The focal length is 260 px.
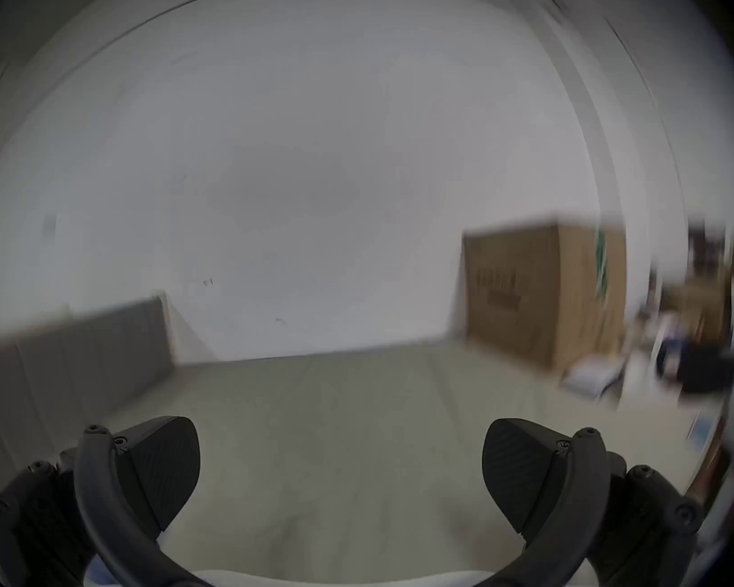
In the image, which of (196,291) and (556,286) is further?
(196,291)

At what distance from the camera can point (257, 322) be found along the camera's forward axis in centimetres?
110.4

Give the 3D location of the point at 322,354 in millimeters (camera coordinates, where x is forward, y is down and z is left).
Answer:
(1037, 255, 184)

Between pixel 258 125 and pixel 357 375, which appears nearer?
pixel 357 375

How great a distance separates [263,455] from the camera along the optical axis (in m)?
0.436

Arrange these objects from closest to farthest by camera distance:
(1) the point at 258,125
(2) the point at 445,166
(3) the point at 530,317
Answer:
(3) the point at 530,317
(1) the point at 258,125
(2) the point at 445,166

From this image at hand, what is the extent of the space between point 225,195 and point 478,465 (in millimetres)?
1318

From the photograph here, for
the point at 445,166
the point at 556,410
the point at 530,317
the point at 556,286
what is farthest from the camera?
the point at 445,166

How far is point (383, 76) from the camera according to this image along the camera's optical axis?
101.5 cm

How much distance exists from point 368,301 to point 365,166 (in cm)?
62.9

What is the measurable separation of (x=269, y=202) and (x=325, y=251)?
1.121 ft

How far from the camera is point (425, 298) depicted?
1.231 meters

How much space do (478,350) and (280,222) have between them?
1031 millimetres

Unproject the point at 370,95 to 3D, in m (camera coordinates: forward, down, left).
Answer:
(1.027, -0.984, -0.039)

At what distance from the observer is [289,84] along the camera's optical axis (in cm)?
95.1

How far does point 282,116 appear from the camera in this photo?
0.979 metres

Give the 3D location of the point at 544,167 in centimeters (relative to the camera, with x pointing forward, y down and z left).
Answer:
(123.0, -78.1, -113.0)

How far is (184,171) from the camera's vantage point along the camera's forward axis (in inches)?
36.65

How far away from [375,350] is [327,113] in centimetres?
112.6

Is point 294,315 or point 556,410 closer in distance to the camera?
point 556,410

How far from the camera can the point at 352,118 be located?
3.399ft

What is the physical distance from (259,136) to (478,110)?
1174 mm

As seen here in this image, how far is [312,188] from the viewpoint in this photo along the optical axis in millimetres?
1064
